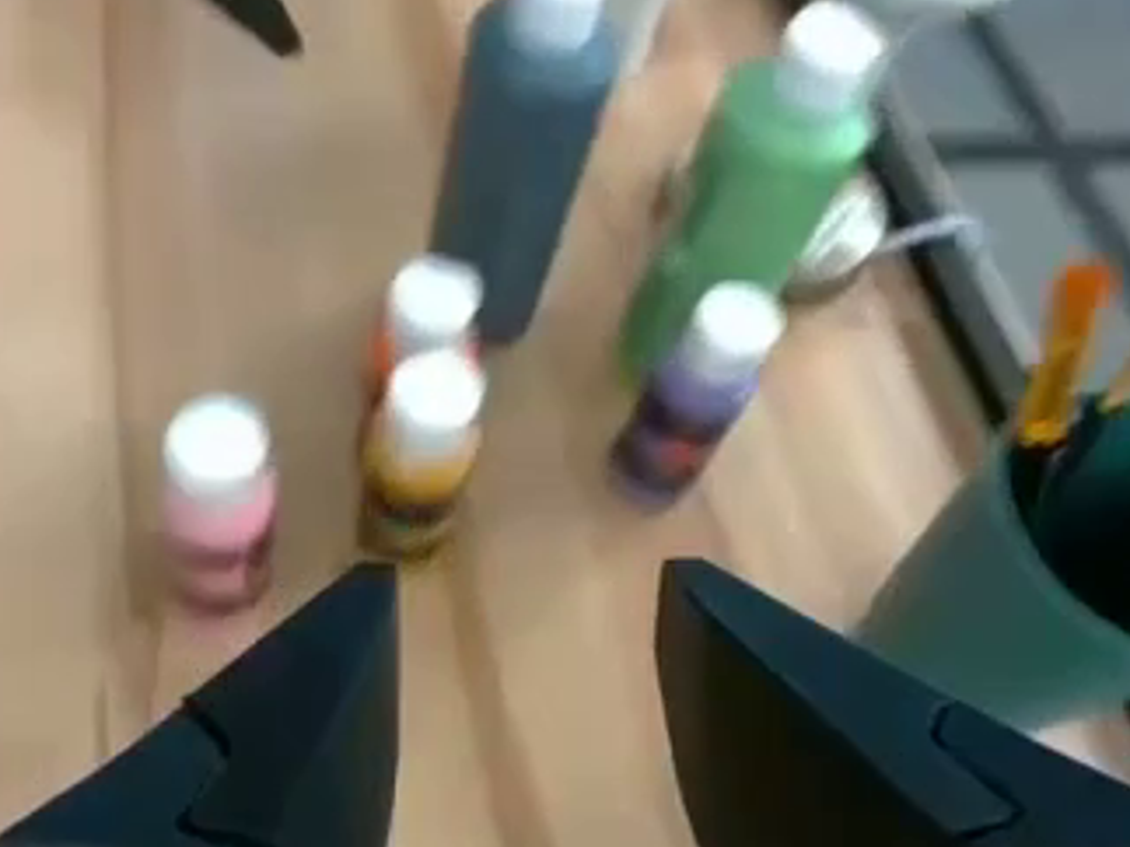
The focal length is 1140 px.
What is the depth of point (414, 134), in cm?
52.3
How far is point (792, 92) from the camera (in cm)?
34.5
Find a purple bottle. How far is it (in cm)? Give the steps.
Position in the image: (704, 383)
Edges: (660, 369), (736, 418)
Apparent span = sqrt((736 - 660)^2 + (418 - 369)^2) = 90 px
True span ≈ 3.0 cm
Distance = focal length * true span / apparent span = 1140 * 3.0 / 90 = 38.0 cm
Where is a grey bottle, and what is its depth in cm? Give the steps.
Position in the image: (540, 43)
Edges: (457, 112), (587, 156)
Apparent span = sqrt((587 - 457)^2 + (156 - 112)^2) = 137 px
True span ≈ 4.5 cm
Distance = focal length * true span / apparent span = 1140 * 4.5 / 137 = 37.4 cm
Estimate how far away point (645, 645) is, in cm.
40.1
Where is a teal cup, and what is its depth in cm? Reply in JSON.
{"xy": [977, 621], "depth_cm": 32.3}
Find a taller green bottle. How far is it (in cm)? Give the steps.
Position in the image: (788, 120)
Edges: (689, 169), (817, 226)
Apparent span = sqrt((817 - 689)^2 + (226 - 169)^2) = 140 px
True span ≈ 4.6 cm
Distance = focal length * true span / apparent span = 1140 * 4.6 / 140 = 37.5 cm
